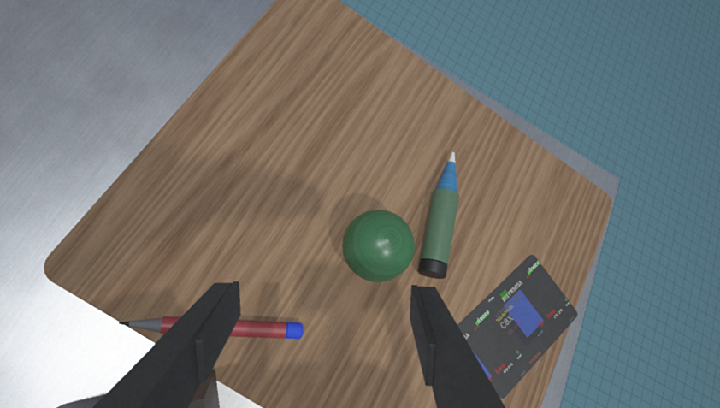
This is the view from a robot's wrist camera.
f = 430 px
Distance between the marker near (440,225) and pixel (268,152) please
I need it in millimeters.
118
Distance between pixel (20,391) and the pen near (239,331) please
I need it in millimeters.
105
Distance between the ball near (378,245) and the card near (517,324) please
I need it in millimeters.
126
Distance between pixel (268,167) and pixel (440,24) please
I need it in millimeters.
1067
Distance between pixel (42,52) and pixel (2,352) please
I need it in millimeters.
167
